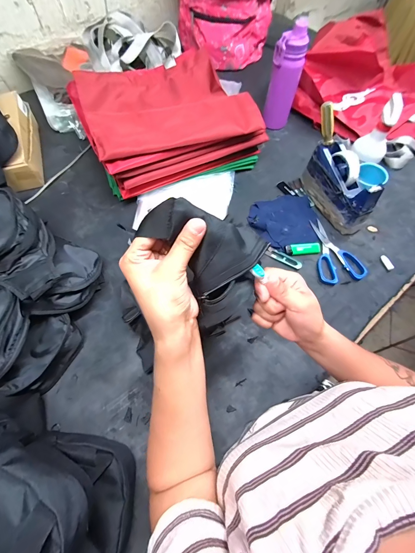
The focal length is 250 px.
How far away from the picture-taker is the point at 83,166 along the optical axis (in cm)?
68.2

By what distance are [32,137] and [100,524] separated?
32.01 inches

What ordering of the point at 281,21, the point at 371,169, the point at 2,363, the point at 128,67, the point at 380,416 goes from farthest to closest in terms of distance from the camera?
the point at 281,21
the point at 128,67
the point at 371,169
the point at 2,363
the point at 380,416

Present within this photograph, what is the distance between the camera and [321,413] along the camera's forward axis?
0.848 ft

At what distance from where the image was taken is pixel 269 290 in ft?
0.929

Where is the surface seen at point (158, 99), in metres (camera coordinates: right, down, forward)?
(-0.134, -0.490, 0.678)

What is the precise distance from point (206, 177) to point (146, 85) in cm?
31.6

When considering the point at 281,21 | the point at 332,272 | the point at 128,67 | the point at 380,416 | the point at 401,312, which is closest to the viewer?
the point at 380,416

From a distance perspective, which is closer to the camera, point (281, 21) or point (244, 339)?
point (244, 339)

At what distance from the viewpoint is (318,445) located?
220 mm

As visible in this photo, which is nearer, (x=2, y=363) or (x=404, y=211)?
(x=2, y=363)

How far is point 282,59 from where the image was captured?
2.038 ft

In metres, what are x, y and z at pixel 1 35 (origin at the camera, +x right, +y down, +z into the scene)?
(-0.617, -0.724, 0.735)

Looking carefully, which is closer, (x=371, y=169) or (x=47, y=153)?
(x=371, y=169)

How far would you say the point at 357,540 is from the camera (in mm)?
150

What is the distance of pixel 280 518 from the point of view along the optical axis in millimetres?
180

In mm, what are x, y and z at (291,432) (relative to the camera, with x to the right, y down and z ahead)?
(86, 161, 252)

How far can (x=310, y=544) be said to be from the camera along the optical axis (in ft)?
0.521

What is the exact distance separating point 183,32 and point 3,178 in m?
0.844

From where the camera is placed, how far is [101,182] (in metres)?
0.652

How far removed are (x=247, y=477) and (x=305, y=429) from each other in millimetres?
73

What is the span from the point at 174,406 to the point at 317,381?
306mm

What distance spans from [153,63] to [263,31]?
18.96 inches
